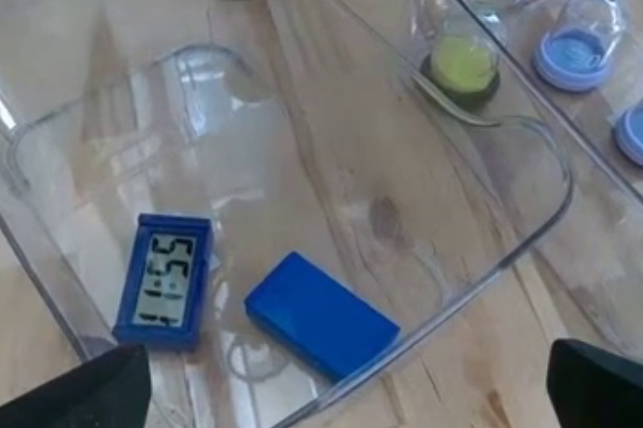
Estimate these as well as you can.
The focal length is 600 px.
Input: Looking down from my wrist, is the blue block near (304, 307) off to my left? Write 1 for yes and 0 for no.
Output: 1
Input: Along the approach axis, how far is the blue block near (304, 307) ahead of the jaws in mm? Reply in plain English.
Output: Close to 142 millimetres.
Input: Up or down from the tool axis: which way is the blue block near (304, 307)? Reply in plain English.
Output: To aim directly at the blue block near (304, 307), the end effector must shift, in its own frame, down.
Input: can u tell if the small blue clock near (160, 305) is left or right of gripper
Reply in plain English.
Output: Left, that's it.
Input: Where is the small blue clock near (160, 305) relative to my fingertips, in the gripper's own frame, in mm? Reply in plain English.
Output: It's 75 millimetres to the left, 55 millimetres down and 144 millimetres forward in the gripper's frame.
